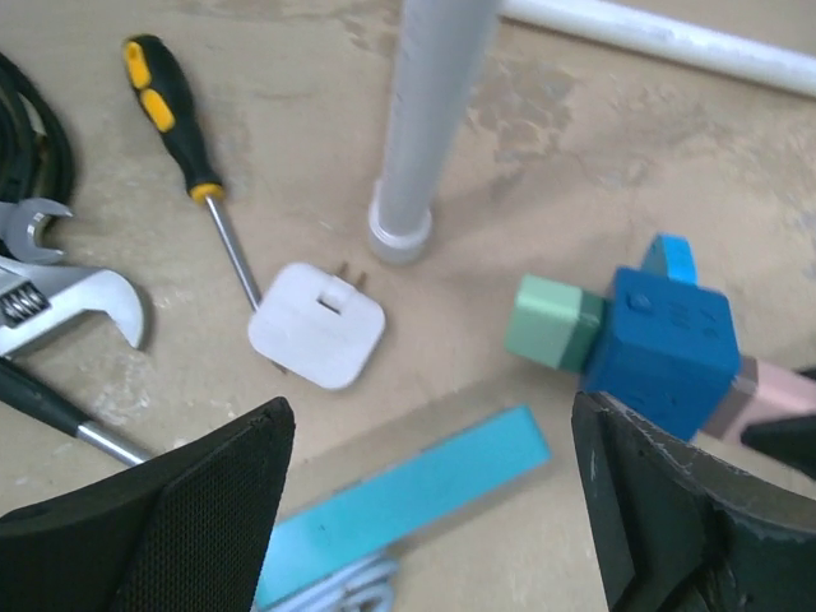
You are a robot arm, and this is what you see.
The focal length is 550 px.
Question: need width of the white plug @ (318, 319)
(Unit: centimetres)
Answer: Probably around 6.5 centimetres.

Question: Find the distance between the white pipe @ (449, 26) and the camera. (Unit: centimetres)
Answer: The white pipe @ (449, 26) sits about 13.8 centimetres away.

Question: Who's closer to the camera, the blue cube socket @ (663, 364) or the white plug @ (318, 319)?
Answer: The nearer one is the blue cube socket.

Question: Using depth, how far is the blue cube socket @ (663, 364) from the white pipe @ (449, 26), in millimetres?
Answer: Best guess: 166 millimetres.

